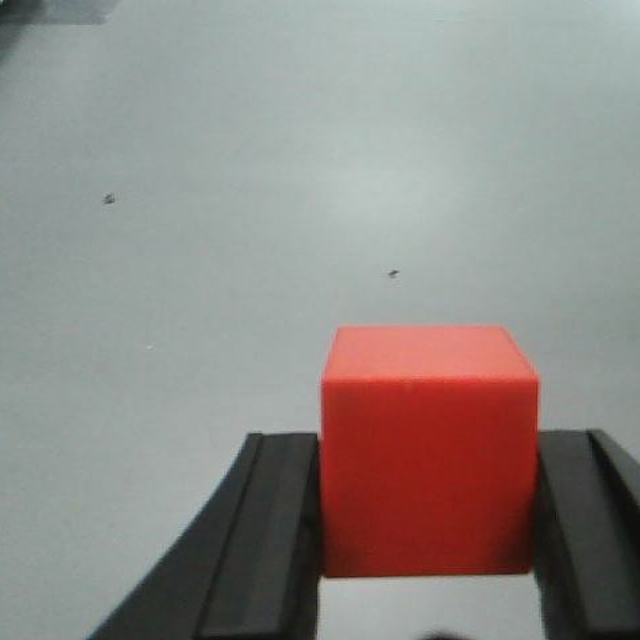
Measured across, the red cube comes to 3.2 cm.
